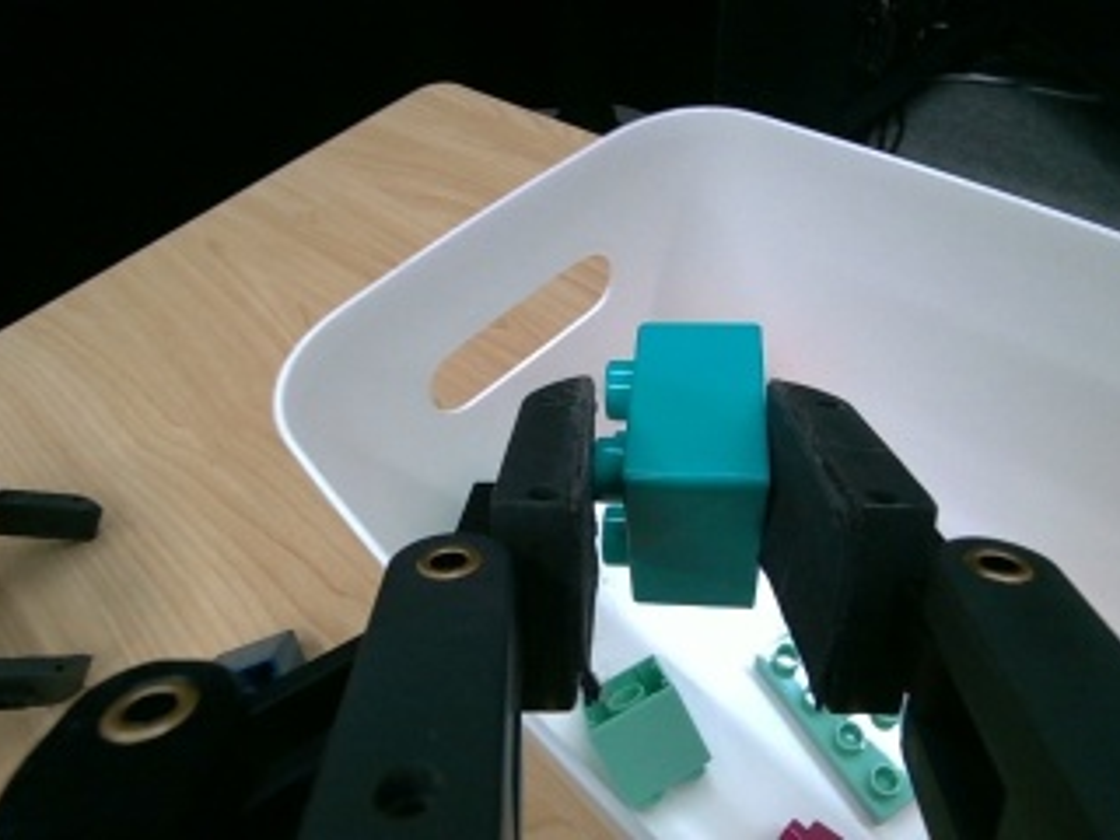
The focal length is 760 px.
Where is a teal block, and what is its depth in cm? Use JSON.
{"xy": [649, 743], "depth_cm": 24.6}
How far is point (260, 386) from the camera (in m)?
0.41
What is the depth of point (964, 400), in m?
0.25
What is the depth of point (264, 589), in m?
0.33
